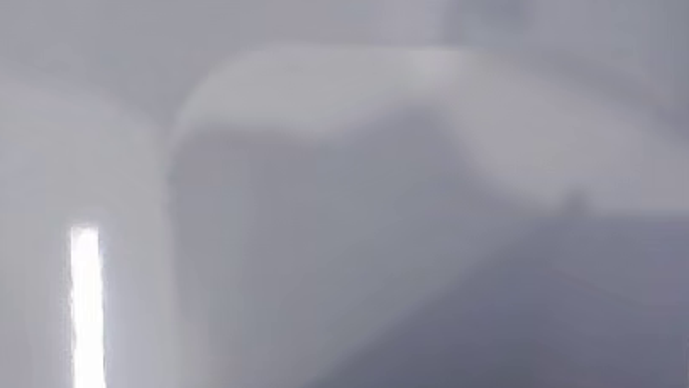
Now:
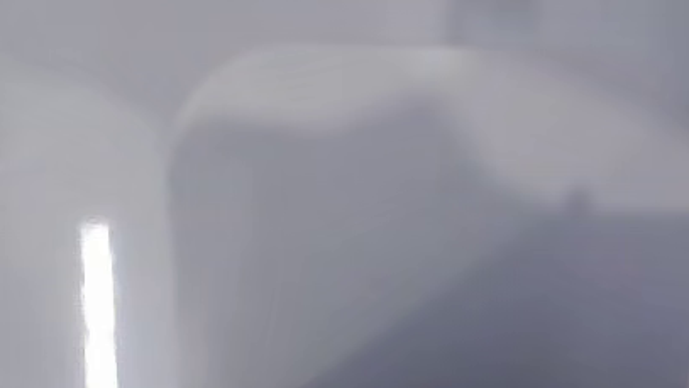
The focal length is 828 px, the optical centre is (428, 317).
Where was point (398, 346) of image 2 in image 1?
[382, 352]
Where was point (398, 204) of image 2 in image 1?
[382, 211]
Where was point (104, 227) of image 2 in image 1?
[93, 232]
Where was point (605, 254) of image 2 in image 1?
[586, 263]
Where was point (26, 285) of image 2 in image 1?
[14, 289]
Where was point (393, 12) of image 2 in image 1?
[383, 19]
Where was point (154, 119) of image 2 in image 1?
[144, 124]
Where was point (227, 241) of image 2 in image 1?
[211, 247]
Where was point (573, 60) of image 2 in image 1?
[561, 68]
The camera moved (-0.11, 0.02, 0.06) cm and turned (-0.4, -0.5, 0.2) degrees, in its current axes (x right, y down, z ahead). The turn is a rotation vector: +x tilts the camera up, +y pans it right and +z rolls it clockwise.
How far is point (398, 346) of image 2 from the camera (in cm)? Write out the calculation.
Same point in image 1: (382, 352)
Lens distortion: small
With the camera's turn undone = (382, 352) rotated by (0.4, 0.5, -0.2) degrees = (389, 346)
Disparity in x = 389 - 398 = -9 px, too small to triangulate
Depth by eye ≈ 9.6 cm
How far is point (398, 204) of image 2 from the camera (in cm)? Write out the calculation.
Same point in image 1: (382, 211)
Lens distortion: small
With the camera's turn undone = (382, 211) rotated by (0.4, 0.5, -0.2) degrees = (389, 205)
Disparity in x = 389 - 398 = -9 px, too small to triangulate
Depth by eye ≈ 9.3 cm
